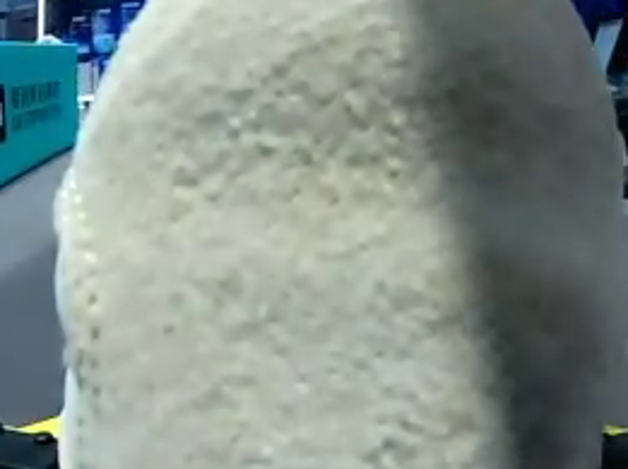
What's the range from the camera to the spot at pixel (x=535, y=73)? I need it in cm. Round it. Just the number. 5
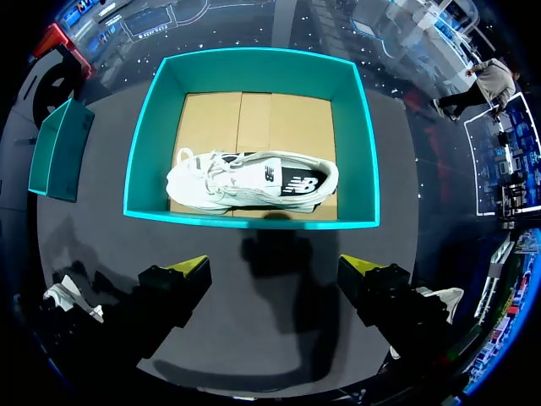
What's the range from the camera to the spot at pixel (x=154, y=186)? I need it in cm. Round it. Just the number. 28
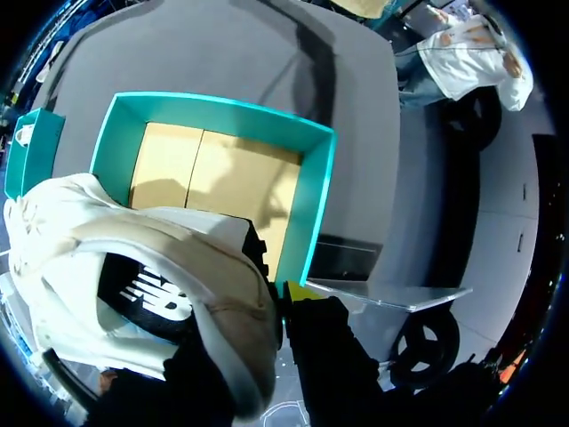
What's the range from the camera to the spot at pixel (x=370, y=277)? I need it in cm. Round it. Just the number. 45
